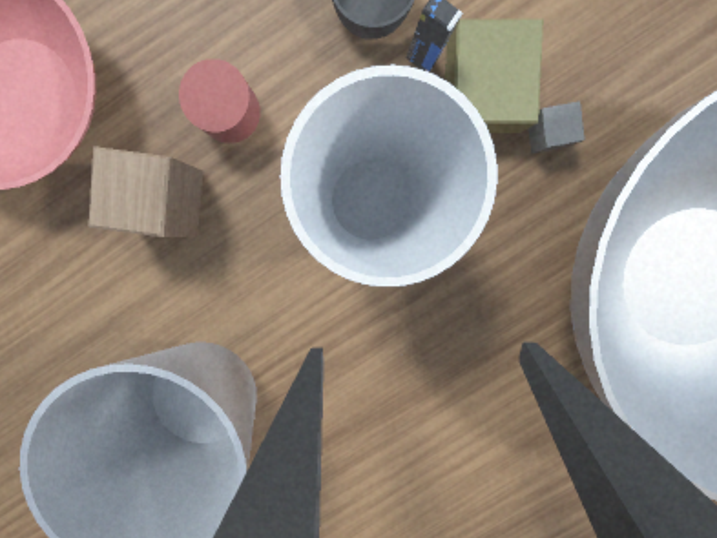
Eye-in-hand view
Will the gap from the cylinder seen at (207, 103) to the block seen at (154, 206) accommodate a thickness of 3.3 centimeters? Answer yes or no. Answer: no
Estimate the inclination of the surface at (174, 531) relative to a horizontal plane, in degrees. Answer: 81 deg
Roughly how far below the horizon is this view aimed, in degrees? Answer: 85 deg
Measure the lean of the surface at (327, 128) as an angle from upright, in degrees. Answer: 6 deg
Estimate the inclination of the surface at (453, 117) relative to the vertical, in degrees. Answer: 6 deg
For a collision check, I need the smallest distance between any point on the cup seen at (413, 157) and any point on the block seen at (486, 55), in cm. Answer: 2.7 centimeters
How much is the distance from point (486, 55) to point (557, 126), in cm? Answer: 5.1 centimeters
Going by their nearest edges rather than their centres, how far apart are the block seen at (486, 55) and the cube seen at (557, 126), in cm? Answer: 0.3 centimeters
